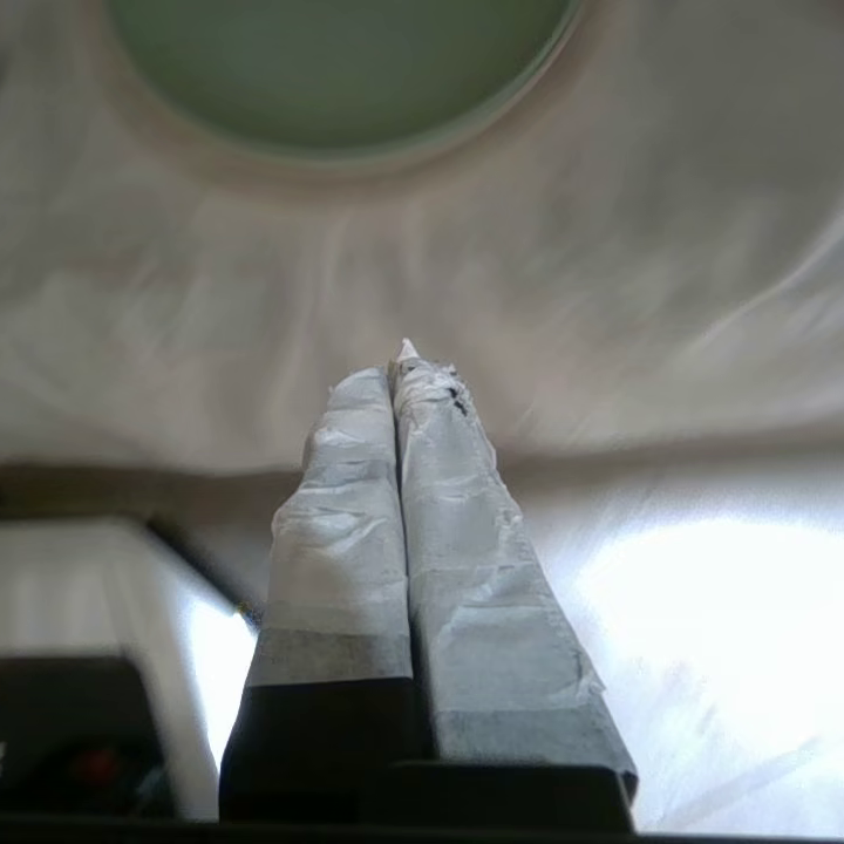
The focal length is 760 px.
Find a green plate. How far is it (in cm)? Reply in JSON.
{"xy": [319, 77], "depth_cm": 30.0}
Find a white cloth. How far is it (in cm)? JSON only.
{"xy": [741, 250], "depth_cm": 30.2}
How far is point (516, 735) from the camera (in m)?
0.069
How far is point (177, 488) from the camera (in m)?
0.509
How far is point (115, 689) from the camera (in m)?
0.514
